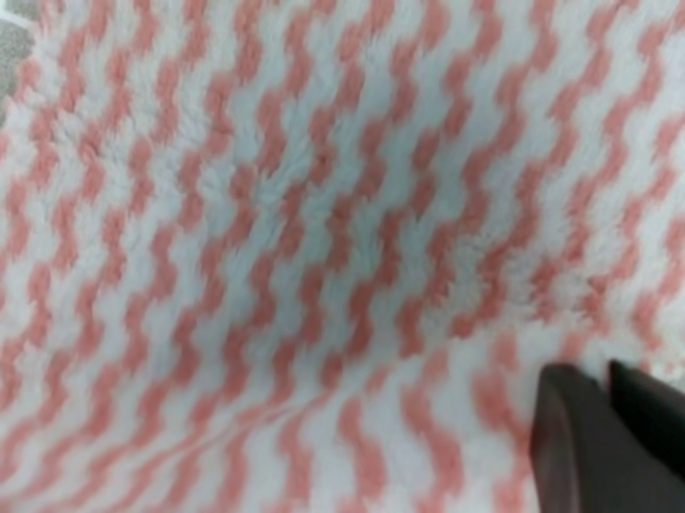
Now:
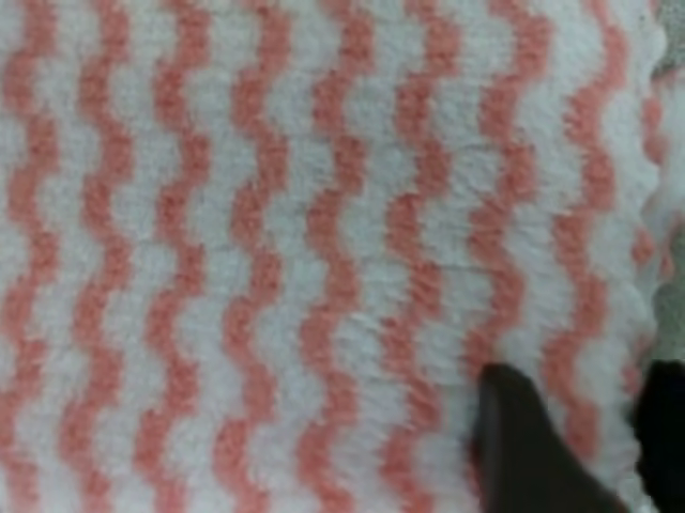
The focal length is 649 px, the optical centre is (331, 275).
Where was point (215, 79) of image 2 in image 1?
out of view
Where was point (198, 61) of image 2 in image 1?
out of view
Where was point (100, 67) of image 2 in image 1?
out of view
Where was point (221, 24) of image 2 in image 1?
out of view
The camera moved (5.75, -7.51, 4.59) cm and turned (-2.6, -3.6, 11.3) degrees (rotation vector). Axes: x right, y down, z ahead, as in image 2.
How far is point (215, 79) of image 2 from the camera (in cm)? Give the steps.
Same point in image 1: out of view, so can't triangulate
Depth by eye ≈ 14.4 cm
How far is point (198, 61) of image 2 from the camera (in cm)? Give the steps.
Same point in image 1: out of view, so can't triangulate
Depth by eye ≈ 14.5 cm
